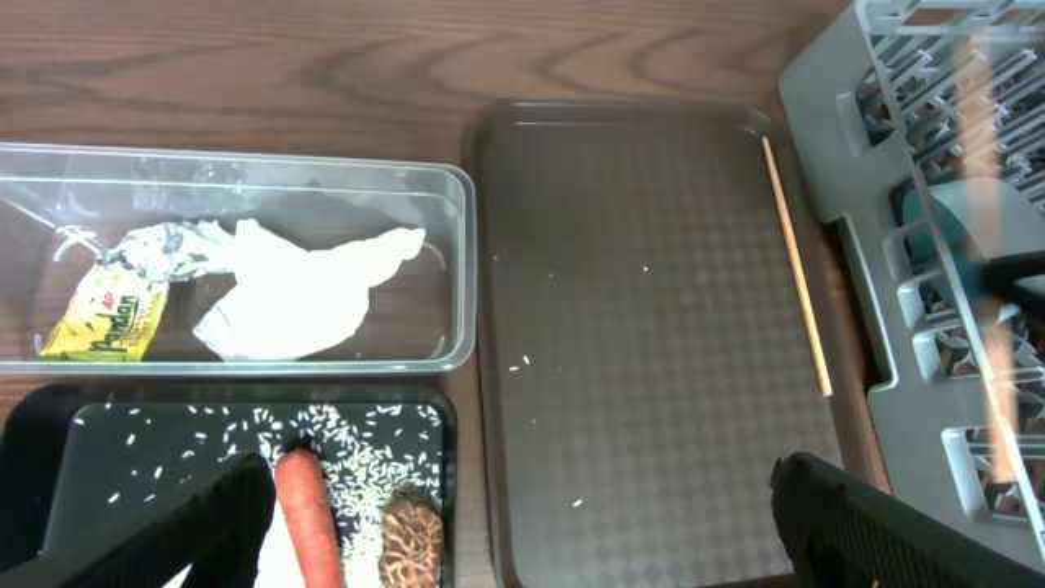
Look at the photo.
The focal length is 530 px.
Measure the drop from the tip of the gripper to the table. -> 0.30 metres
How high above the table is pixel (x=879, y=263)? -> 0.05 metres
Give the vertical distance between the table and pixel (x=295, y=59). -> 0.00 metres
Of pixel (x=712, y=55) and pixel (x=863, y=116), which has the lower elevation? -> pixel (x=712, y=55)
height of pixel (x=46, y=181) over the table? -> 0.07 metres
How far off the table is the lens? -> 0.40 metres
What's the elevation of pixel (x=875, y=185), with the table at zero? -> 0.06 metres
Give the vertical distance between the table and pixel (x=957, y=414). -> 0.07 metres
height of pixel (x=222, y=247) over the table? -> 0.03 metres
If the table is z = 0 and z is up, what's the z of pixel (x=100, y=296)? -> 0.05 metres
